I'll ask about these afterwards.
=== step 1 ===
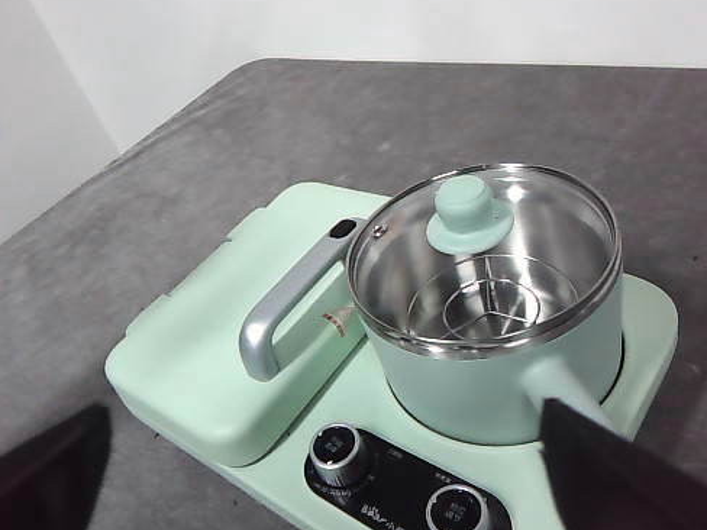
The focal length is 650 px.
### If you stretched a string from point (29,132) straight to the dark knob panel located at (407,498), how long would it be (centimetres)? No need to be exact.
About 143 cm

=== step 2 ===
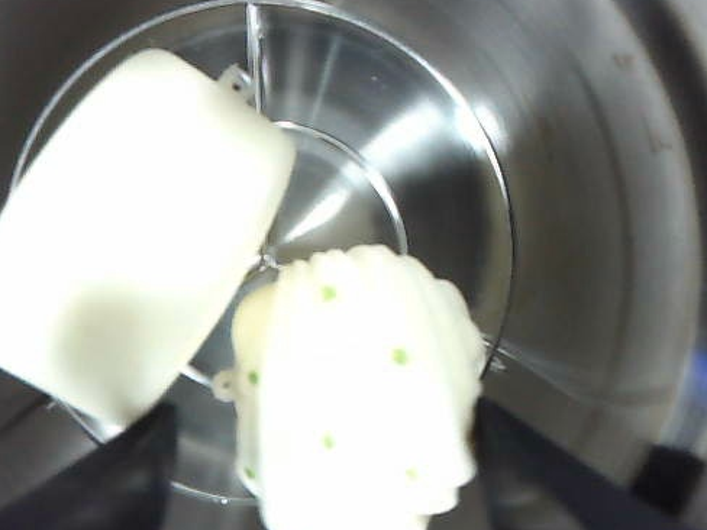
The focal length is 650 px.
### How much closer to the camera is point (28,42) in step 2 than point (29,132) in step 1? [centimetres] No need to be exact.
137 cm

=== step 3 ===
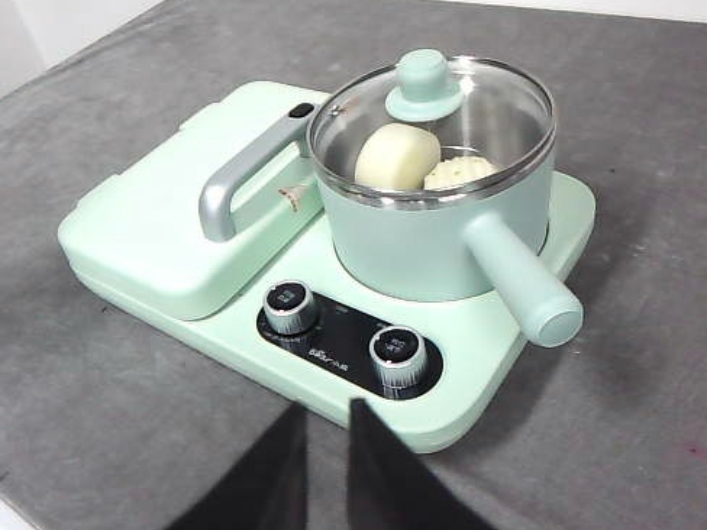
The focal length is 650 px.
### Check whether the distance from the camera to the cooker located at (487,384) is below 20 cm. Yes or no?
No

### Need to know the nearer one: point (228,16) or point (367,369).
Point (367,369)

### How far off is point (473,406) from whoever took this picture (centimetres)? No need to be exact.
About 37 cm

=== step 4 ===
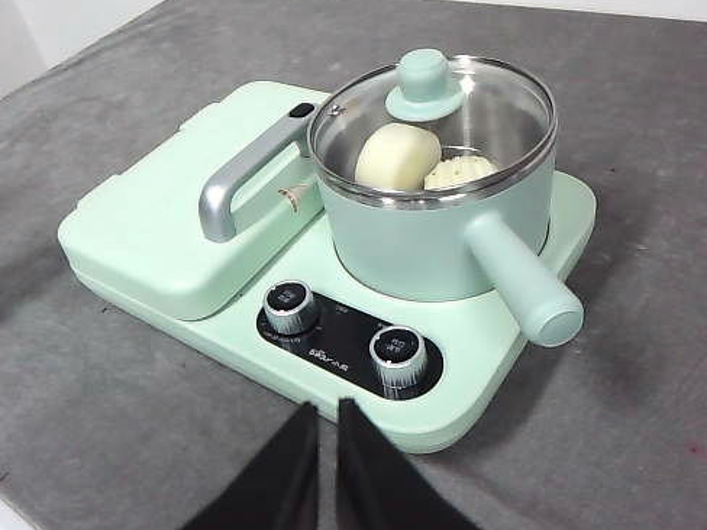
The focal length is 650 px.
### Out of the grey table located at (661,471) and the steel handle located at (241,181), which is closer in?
The grey table

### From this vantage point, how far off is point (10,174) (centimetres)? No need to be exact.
About 74 cm

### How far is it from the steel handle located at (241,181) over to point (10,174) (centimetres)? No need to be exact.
About 43 cm

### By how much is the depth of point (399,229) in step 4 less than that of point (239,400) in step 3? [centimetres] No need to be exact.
7 cm

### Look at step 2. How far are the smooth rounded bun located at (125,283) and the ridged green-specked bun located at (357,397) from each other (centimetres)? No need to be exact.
About 4 cm

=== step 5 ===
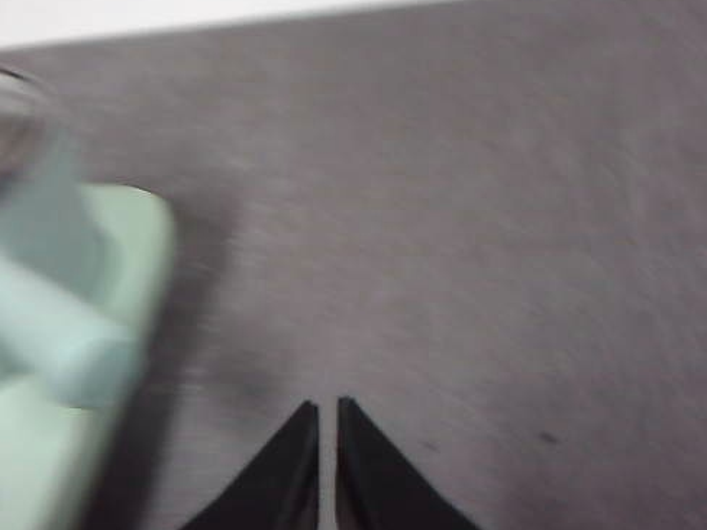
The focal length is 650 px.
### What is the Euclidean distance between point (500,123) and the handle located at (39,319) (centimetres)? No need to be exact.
About 37 cm

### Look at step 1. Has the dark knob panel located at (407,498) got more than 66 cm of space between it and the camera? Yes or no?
No

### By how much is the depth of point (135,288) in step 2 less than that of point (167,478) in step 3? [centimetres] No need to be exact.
32 cm

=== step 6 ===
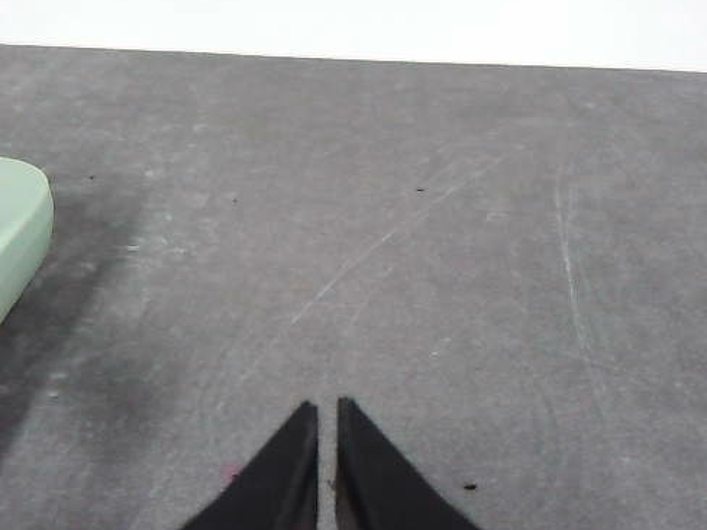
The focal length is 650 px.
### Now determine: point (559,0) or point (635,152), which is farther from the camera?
Point (559,0)

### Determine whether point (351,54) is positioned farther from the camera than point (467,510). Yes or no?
Yes

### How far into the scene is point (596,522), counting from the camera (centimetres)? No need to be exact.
About 24 cm

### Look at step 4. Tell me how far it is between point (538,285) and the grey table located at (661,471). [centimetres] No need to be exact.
About 14 cm

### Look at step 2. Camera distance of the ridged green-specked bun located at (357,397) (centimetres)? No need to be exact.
About 11 cm

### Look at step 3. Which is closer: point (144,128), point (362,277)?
Point (362,277)

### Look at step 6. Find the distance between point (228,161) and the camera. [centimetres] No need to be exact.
About 47 cm

